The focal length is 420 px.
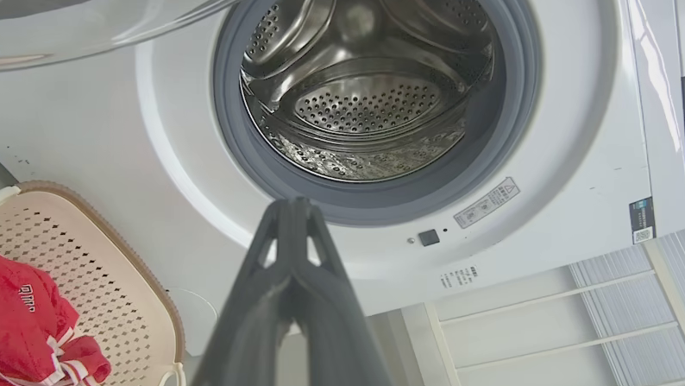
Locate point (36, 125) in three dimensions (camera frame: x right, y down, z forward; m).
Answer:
(-0.368, -0.081, 0.472)

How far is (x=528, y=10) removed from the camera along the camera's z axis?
1.354ft

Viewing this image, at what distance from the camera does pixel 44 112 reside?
46.2cm

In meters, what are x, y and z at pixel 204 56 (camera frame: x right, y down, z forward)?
(-0.150, -0.147, 0.443)

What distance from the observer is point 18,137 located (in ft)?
1.584

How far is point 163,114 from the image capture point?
47.8cm

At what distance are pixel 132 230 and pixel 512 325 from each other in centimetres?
167.2

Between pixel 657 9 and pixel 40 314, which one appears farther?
pixel 40 314

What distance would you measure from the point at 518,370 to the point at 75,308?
1.767m

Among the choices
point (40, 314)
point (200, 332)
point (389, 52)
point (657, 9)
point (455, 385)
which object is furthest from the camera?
point (455, 385)

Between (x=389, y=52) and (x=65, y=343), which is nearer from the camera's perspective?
(x=65, y=343)

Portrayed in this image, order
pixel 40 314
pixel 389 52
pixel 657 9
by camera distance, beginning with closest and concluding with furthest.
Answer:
pixel 657 9
pixel 40 314
pixel 389 52

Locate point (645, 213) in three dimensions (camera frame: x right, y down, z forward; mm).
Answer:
(351, 24, 522)

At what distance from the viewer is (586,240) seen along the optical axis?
542 mm

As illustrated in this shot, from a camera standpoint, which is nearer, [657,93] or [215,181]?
[657,93]

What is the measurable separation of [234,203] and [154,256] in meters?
0.152

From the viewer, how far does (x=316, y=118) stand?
87.5 centimetres

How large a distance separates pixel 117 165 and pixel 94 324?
23.1cm

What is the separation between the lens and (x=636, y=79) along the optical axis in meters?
0.433

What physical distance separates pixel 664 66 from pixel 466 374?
1.731 metres

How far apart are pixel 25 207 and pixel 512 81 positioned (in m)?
0.548

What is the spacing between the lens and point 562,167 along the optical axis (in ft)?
1.649

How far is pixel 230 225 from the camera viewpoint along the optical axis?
558mm
